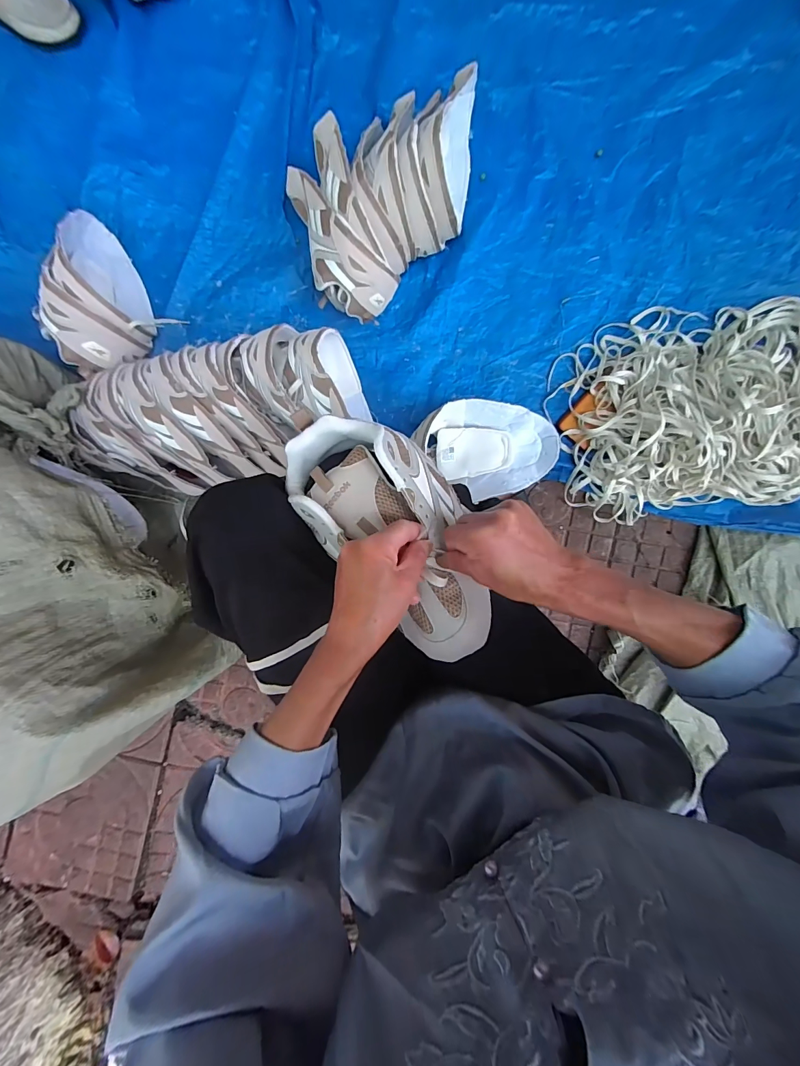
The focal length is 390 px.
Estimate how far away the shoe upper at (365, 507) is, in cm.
35.4
